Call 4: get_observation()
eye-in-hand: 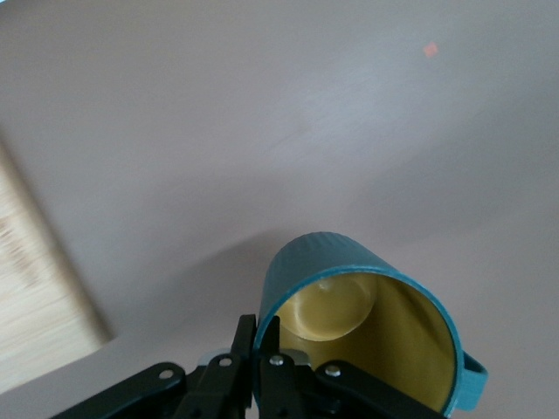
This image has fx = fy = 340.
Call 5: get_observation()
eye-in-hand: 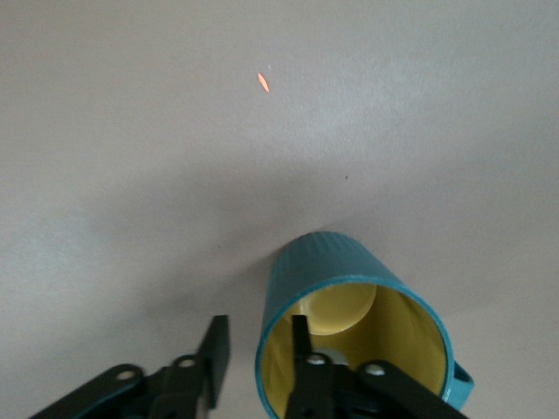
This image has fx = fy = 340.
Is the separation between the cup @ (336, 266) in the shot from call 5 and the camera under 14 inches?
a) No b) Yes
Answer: b) Yes
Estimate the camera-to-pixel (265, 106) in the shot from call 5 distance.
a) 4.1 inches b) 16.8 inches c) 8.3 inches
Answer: c) 8.3 inches
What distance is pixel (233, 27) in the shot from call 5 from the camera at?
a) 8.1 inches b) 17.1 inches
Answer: a) 8.1 inches
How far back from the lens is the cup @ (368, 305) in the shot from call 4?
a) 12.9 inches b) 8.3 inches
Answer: b) 8.3 inches
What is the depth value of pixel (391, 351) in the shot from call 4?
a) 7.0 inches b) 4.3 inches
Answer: a) 7.0 inches
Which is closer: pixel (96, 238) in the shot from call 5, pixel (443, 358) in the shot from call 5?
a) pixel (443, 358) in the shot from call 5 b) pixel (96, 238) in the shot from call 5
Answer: a) pixel (443, 358) in the shot from call 5
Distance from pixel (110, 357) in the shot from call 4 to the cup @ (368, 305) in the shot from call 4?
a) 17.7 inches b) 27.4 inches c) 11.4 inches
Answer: c) 11.4 inches
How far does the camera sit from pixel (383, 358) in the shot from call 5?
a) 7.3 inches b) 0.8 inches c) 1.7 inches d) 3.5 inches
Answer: a) 7.3 inches
